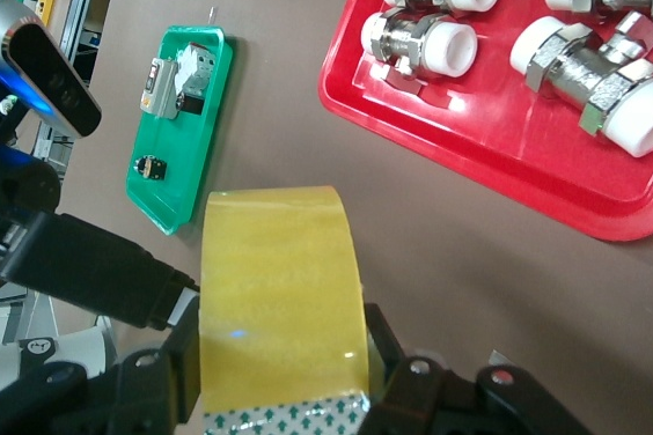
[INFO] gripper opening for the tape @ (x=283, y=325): 4.6 centimeters
